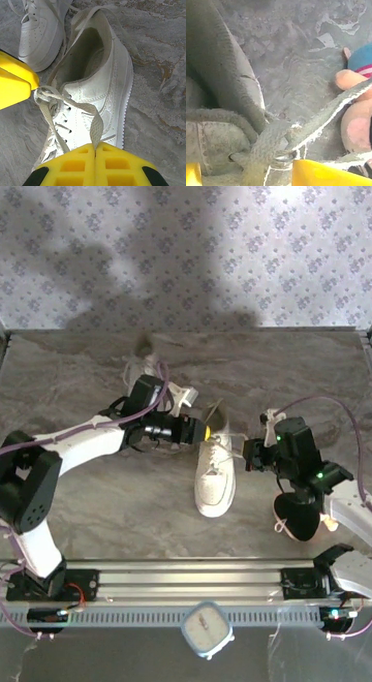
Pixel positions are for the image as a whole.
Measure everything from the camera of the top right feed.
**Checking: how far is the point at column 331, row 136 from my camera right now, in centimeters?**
Approximately 34.4 centimeters.

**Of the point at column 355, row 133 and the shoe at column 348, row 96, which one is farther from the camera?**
The point at column 355, row 133, by depth.

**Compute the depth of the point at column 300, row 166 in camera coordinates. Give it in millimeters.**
That's 87 millimeters.

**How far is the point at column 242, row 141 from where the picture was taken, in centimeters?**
11.1 centimeters, roughly.

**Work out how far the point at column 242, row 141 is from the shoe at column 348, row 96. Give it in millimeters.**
Just about 52 millimeters.

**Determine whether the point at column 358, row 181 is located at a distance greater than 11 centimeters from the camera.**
Nope

